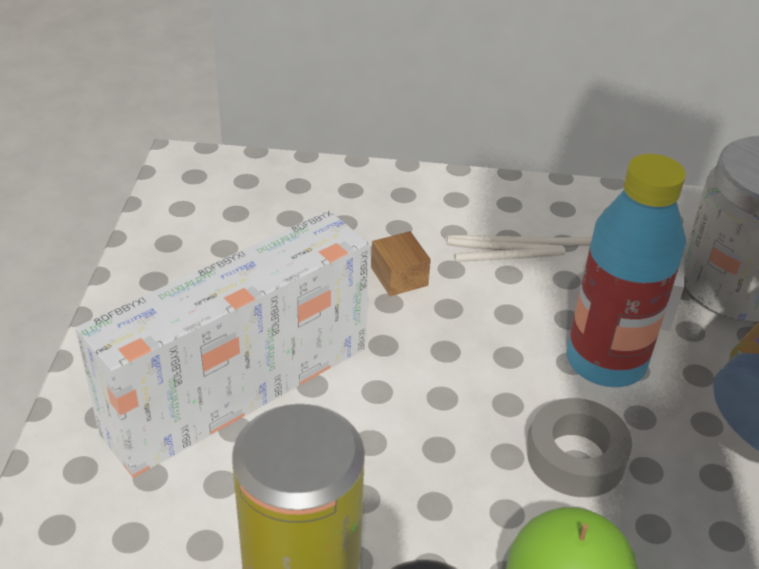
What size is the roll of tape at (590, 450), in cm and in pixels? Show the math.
Real size ≈ 5.4 cm
Edges: (529, 435), (627, 460)
Size in the image = sqrt((627 - 529)^2 + (460 - 435)^2) = 101 px
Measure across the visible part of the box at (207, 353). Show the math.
Real size ≈ 16.8 cm
Edges: (93, 407), (367, 280)
Size in the image = sqrt((367 - 93)^2 + (407 - 280)^2) = 302 px
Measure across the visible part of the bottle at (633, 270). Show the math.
Real size ≈ 4.8 cm
Edges: (587, 259), (673, 280)
Size in the image = sqrt((673 - 587)^2 + (280 - 259)^2) = 89 px
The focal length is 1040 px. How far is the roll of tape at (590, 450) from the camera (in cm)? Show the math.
Distance from the camera = focal length * real size / size in the image = 1040 * 5.4 / 101 = 55.6 cm
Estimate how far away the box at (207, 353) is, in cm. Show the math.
Distance from the camera = focal length * real size / size in the image = 1040 * 16.8 / 302 = 57.9 cm
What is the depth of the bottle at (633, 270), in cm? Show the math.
Distance from the camera = focal length * real size / size in the image = 1040 * 4.8 / 89 = 56.1 cm
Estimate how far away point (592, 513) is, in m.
0.493
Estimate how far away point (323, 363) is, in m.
0.618
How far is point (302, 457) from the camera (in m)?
0.408
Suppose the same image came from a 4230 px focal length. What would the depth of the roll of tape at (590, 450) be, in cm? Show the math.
Distance from the camera = focal length * real size / size in the image = 4230 * 5.4 / 101 = 226.2 cm
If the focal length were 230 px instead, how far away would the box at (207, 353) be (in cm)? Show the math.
Distance from the camera = focal length * real size / size in the image = 230 * 16.8 / 302 = 12.8 cm
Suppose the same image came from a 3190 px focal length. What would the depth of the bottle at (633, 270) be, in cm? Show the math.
Distance from the camera = focal length * real size / size in the image = 3190 * 4.8 / 89 = 172.0 cm
